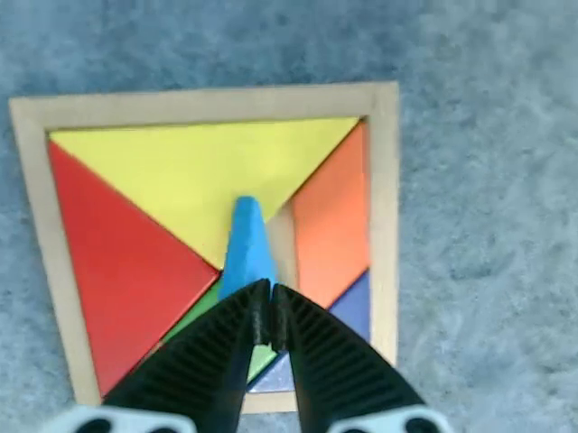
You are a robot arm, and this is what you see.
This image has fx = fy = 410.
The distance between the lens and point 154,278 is 139 millimeters.
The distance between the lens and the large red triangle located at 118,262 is 137 millimeters.
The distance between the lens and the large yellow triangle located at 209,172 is 131 millimeters.
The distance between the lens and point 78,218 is 133 millimeters.
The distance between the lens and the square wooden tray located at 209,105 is 127 millimeters.
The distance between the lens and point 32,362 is 157 millimeters.
